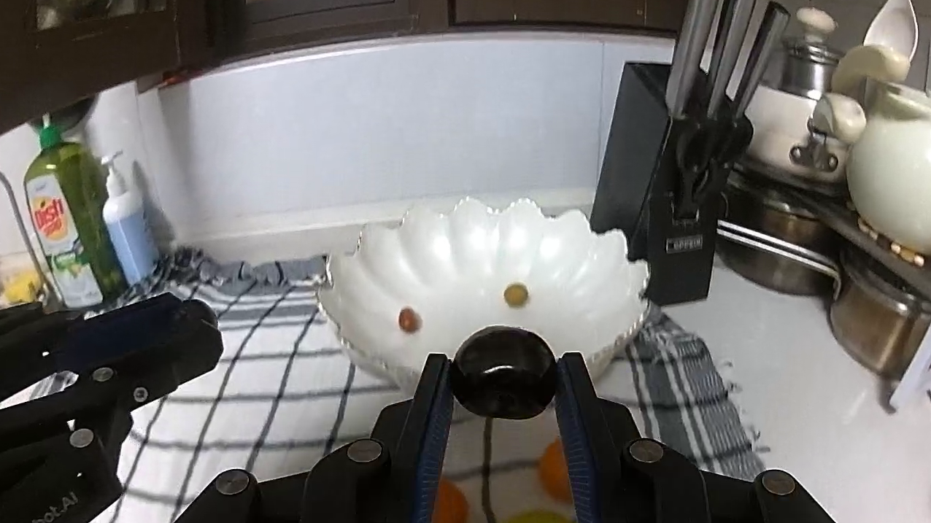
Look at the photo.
Question: If the small orange fruit located at column 451, row 508 were spun around to face directly away from the tall black knife block located at column 641, row 179, which side of the picture would it be facing, right or left?
Answer: Left

Question: Would the camera flash's light be stronger by the time it reached the tall black knife block located at column 641, row 179 than at the larger dark round fruit located at column 503, row 373?
Answer: No

Question: Ranked by vertical place in the image, with rank 1 nearest the top edge, which of the larger dark round fruit located at column 503, row 373 or the small orange fruit located at column 451, row 508 has the higher-numbered rank?
Answer: The small orange fruit

Question: Of the two sideways gaps around the tall black knife block located at column 641, row 179, is the gap to the left border the smaller one?
Answer: No

Question: With y growing downward, would a filter keeping objects whose y is smaller than the y of the tall black knife block located at column 641, row 179 keep the small orange fruit located at column 451, row 508?
Answer: No

